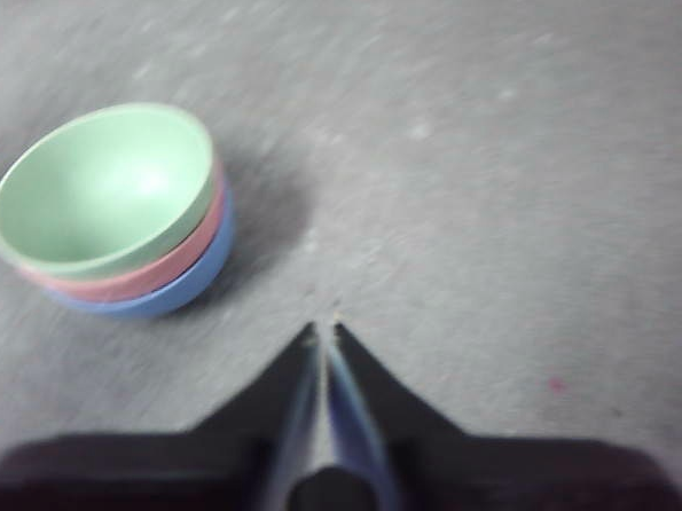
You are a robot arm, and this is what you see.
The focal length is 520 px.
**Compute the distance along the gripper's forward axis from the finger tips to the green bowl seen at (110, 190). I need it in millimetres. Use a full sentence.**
For the fingertips to be even with the green bowl seen at (110, 190), the arm must advance 288 millimetres.

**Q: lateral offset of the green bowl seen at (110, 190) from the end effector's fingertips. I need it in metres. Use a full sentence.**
The lateral move that lines the hand up with the green bowl seen at (110, 190) is 0.17 metres left.

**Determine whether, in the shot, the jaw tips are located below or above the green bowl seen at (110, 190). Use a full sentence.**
In the shot, the jaw tips are below the green bowl seen at (110, 190).

